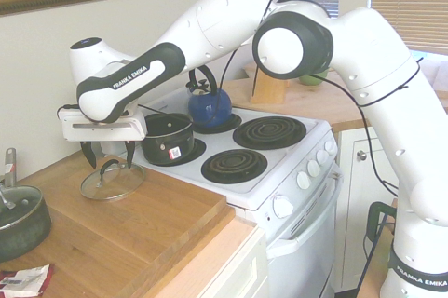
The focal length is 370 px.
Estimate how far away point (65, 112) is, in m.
0.892
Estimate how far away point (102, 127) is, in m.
0.903
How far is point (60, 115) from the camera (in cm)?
89.6
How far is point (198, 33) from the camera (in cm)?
65.0
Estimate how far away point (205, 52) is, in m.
0.669
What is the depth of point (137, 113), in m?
0.902
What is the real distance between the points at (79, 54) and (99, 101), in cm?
13.9
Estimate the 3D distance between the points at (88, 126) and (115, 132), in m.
0.065
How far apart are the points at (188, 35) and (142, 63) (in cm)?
9.7
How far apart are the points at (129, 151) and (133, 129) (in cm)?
7.4
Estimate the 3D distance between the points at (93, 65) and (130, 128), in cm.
18.2
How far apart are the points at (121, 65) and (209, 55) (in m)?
0.211
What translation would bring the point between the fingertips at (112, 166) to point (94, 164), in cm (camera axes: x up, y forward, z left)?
0.7, -1.8, 4.0
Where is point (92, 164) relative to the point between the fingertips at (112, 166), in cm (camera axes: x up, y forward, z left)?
0.7, -1.8, 4.5
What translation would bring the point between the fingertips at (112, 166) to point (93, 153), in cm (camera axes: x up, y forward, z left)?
3.7, -2.6, 4.0
